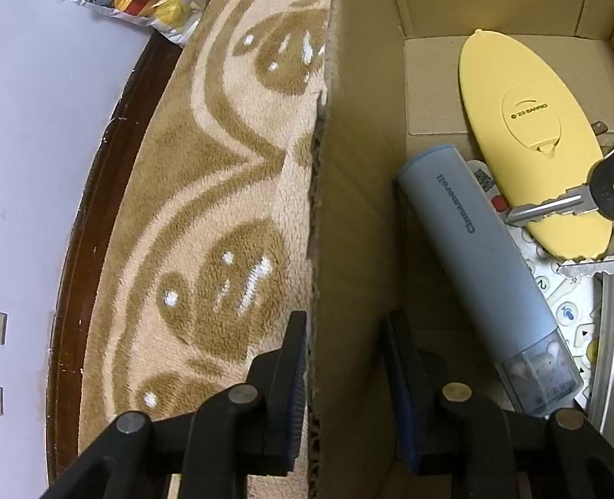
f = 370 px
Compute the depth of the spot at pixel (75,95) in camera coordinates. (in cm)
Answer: In this image, the depth of the spot at pixel (75,95) is roughly 81.1 centimetres.
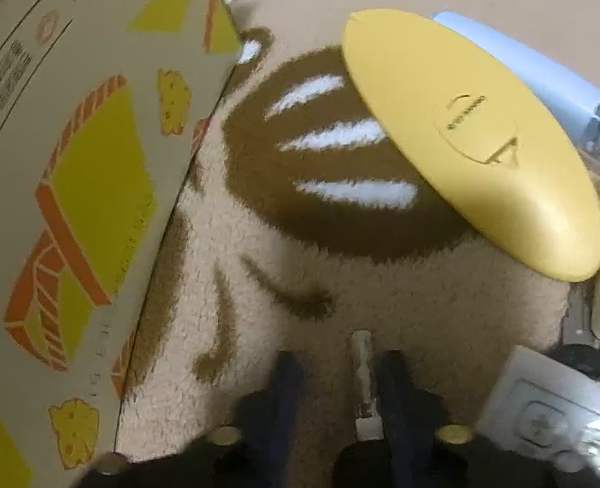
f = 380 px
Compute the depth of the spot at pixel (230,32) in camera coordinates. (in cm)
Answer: In this image, the depth of the spot at pixel (230,32) is roughly 16.7 centimetres.
